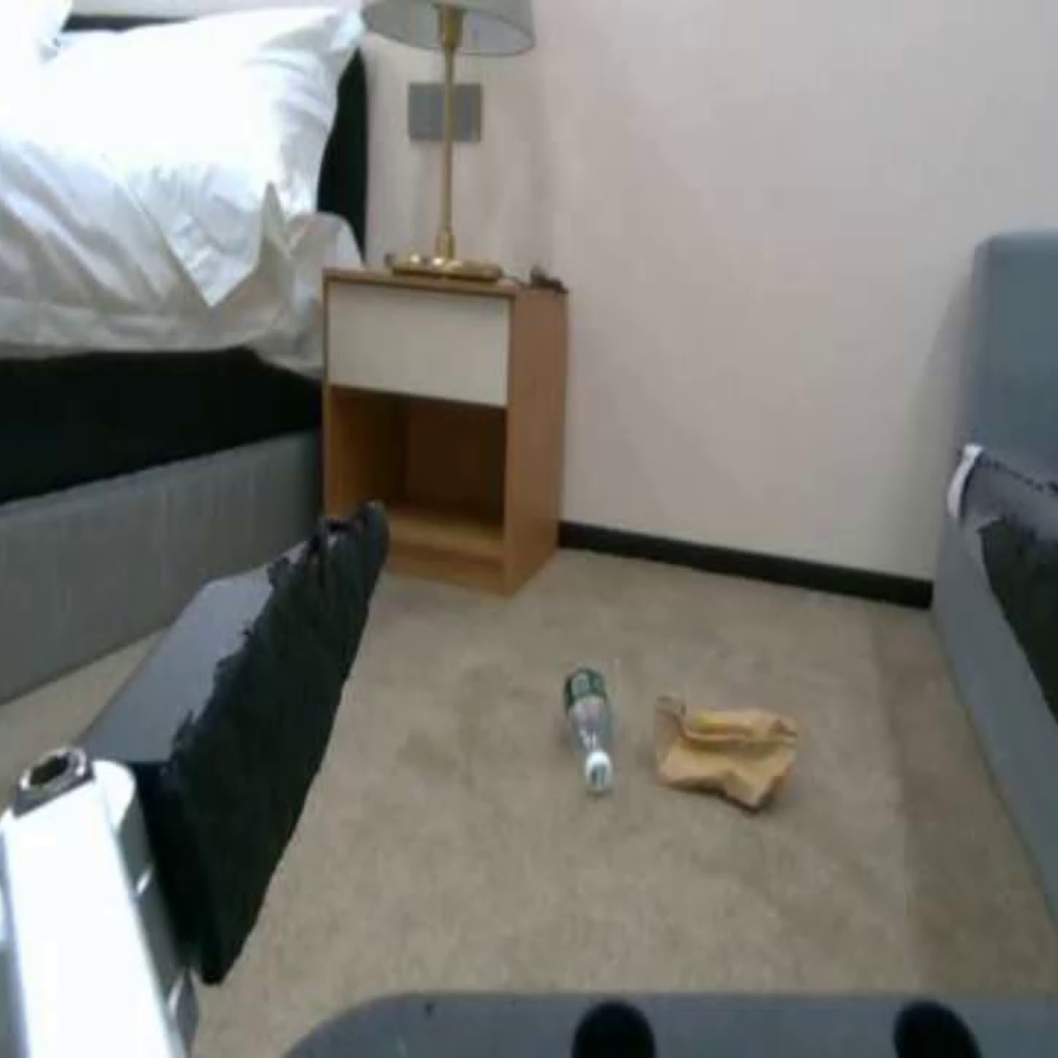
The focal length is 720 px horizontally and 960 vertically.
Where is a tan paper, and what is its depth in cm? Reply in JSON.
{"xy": [736, 754], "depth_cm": 87.0}
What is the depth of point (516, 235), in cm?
160.8
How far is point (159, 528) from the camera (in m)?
1.09
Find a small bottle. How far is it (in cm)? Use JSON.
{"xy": [585, 692], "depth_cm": 92.7}
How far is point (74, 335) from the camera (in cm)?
92.2
